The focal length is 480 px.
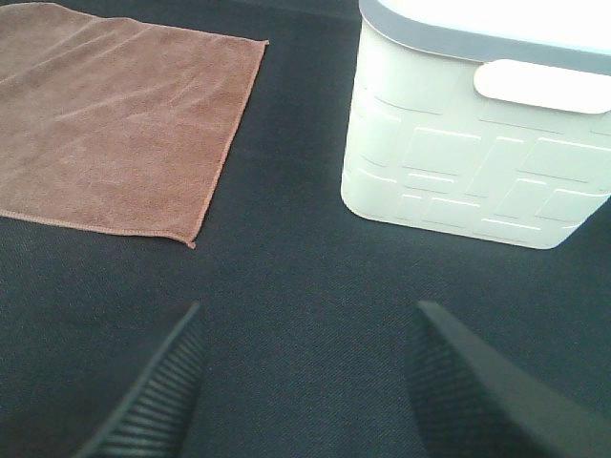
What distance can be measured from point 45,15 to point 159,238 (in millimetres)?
382

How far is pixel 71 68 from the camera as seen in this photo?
541 millimetres

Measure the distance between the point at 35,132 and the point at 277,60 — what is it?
10.91 inches

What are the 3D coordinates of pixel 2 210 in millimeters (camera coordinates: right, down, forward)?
(-261, -2, 416)

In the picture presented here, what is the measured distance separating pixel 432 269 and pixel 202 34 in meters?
0.409

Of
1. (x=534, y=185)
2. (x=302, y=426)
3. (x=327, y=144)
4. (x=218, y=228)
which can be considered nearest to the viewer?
(x=302, y=426)

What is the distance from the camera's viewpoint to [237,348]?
35.9 cm

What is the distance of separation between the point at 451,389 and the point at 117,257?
0.353m

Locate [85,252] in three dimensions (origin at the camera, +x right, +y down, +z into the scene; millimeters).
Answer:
(-182, 33, 398)

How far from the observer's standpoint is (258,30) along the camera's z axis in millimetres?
621

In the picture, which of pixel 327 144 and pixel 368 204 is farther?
pixel 327 144

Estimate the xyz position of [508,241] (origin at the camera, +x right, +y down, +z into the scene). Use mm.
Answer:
(184, 27, 436)

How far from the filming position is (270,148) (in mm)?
492

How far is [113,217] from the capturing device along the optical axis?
1.383ft

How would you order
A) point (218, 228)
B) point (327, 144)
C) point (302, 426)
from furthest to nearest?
point (327, 144), point (218, 228), point (302, 426)

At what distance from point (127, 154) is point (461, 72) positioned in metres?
0.322

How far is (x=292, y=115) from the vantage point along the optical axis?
20.70 inches

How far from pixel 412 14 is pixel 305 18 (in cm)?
39.2

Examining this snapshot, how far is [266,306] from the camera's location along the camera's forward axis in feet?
1.252

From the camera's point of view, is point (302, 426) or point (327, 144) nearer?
point (302, 426)

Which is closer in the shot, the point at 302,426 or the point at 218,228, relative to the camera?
the point at 302,426

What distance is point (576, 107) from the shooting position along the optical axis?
29.4 centimetres

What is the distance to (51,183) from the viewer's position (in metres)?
0.439
